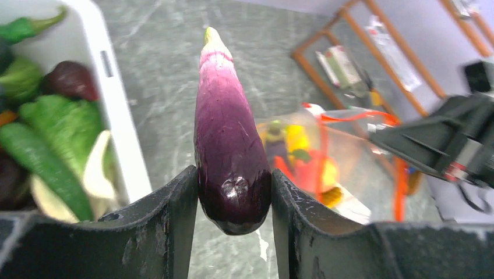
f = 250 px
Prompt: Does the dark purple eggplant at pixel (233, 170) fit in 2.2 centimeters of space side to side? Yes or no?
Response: no

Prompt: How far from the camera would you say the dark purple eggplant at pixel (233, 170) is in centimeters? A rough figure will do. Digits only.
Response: 13

